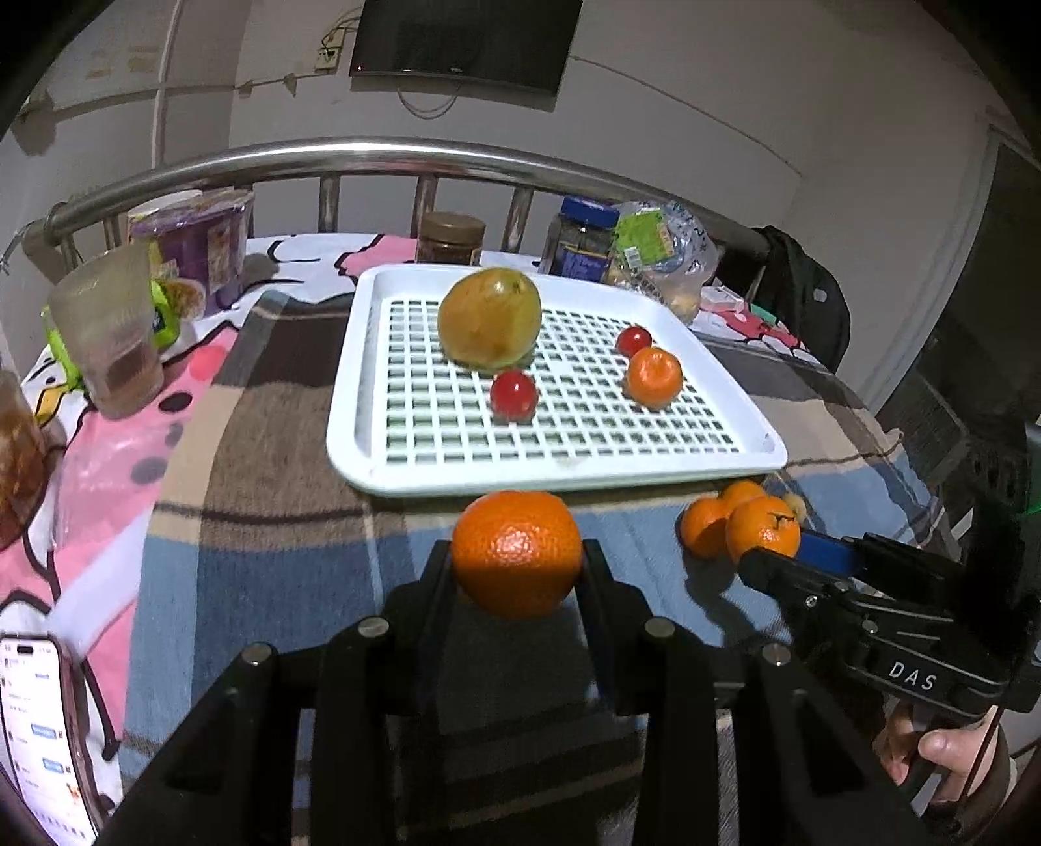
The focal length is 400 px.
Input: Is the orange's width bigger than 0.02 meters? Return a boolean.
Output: true
